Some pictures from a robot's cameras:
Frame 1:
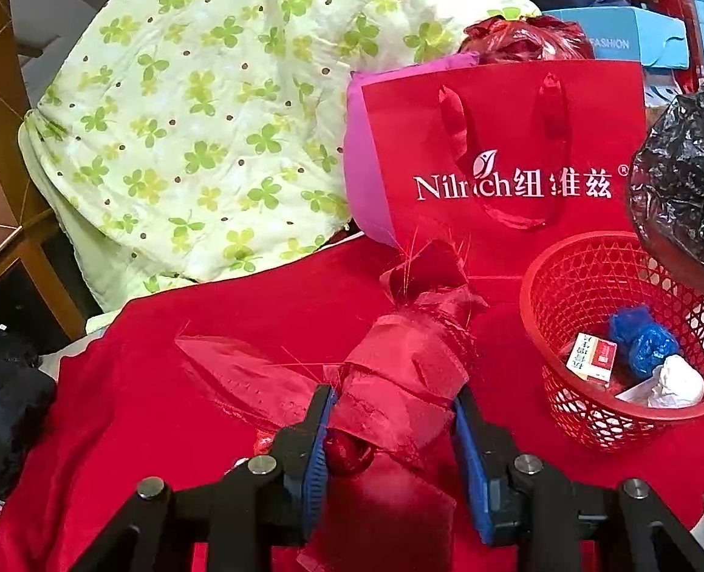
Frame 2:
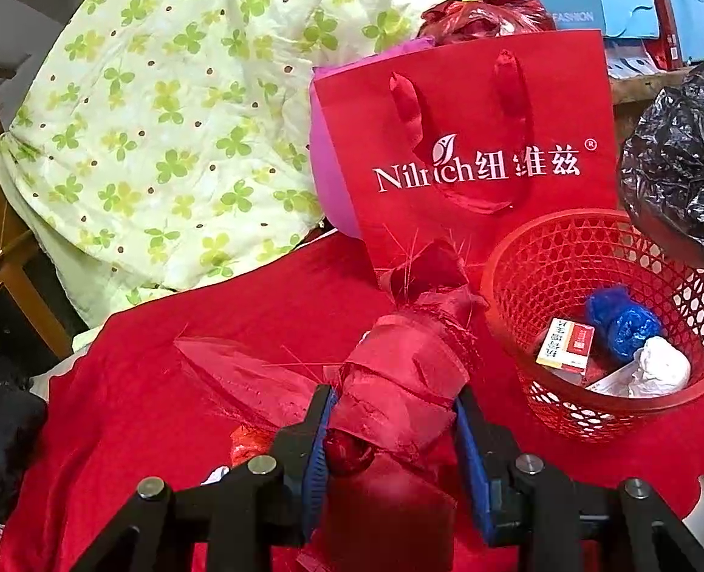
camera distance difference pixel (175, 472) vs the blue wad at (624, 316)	5.5 inches.
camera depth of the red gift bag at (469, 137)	15.6 inches.
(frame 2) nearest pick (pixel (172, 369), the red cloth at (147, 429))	The red cloth at (147, 429).
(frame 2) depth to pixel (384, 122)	16.8 inches.
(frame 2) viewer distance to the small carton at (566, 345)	12.4 inches.
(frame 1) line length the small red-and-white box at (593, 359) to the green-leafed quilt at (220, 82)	44.6 inches.
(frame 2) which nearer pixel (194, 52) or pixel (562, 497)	Pixel (562, 497).
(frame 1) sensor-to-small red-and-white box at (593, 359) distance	12.4 inches.
